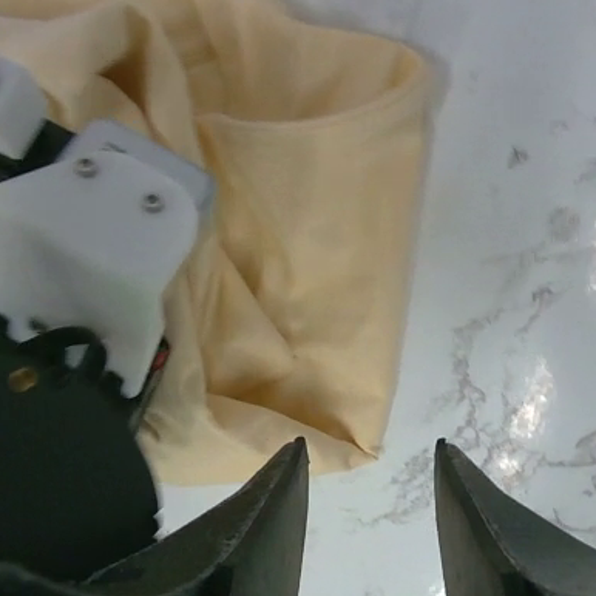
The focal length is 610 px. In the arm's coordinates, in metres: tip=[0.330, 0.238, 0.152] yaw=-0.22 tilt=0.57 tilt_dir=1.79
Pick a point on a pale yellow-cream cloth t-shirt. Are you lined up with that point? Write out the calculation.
Pale yellow-cream cloth t-shirt: pixel (303, 115)
Spot straight below the gripper: (448, 318)
Gap right in the image ≈ -0.063 m
Gap up in the image ≈ 0.084 m
Image right, in the arm's axes = (cos(yaw), sin(yaw)) = (cos(-0.22), sin(-0.22)) = (0.976, -0.218)
Image up, in the arm's axes = (-sin(yaw), cos(yaw)) = (0.218, 0.976)
Move = gap right × image right + gap up × image up = -0.063 × (0.976, -0.218) + 0.084 × (0.218, 0.976) = (-0.043, 0.096) m
New position = tip + move = (0.330, 0.238) + (-0.043, 0.096) = (0.287, 0.334) m
Distance to move = √((-0.043)² + 0.096²) = 0.105 m
Lined up (within 0.02 m)? 0.105 ≥ 0.02, so no
